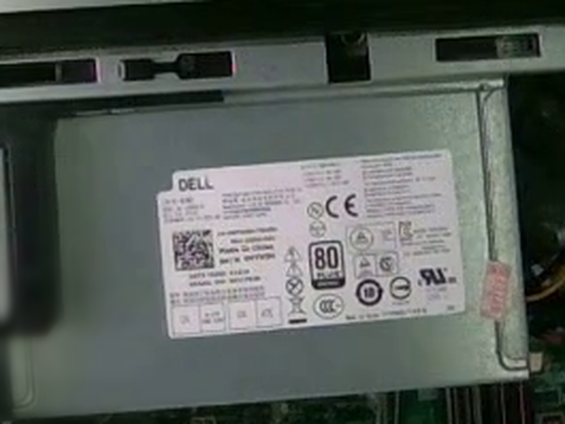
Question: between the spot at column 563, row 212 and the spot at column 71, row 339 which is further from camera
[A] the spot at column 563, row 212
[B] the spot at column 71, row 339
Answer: [A] the spot at column 563, row 212

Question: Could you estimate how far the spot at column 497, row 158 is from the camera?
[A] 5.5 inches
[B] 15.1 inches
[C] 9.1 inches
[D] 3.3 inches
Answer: [C] 9.1 inches

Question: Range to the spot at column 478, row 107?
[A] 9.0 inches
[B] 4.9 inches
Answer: [A] 9.0 inches

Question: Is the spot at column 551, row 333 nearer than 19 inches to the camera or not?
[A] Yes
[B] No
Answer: [A] Yes

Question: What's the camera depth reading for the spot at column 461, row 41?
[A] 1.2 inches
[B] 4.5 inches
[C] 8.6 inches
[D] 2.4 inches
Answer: [C] 8.6 inches

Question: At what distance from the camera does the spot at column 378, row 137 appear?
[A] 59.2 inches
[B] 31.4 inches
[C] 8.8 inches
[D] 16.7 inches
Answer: [C] 8.8 inches

